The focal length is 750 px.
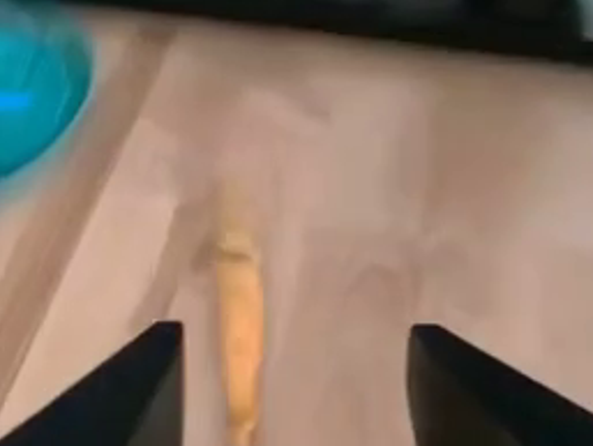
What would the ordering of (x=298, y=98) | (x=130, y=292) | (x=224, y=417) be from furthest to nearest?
(x=298, y=98), (x=130, y=292), (x=224, y=417)

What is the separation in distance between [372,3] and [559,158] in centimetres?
12.7

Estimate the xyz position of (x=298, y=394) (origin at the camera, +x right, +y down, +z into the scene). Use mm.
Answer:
(0, 62, 276)

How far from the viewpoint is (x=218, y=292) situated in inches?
11.94

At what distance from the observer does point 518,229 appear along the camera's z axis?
33.0cm

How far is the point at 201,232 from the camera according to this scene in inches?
12.77

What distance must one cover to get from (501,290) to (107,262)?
0.162 metres

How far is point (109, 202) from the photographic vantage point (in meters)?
0.334

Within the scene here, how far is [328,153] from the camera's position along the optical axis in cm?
35.7

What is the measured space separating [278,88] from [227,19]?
66 millimetres

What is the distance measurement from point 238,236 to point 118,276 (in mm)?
54

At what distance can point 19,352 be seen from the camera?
0.283 metres

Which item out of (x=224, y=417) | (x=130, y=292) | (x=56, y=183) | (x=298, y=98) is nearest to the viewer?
(x=224, y=417)

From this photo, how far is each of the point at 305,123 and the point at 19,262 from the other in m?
0.151

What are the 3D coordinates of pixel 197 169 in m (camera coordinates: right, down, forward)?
(-0.047, -0.025, 0.348)

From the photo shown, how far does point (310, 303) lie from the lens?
0.302 metres

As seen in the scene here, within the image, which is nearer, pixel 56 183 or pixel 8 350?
pixel 8 350

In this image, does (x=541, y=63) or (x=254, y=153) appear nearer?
(x=254, y=153)

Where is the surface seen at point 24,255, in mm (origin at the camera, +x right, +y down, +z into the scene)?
(-117, 14, 313)

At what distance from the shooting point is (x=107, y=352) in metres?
0.284

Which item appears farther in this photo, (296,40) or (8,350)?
(296,40)

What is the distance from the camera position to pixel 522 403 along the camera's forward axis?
8.2 cm

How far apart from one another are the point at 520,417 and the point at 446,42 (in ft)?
1.161
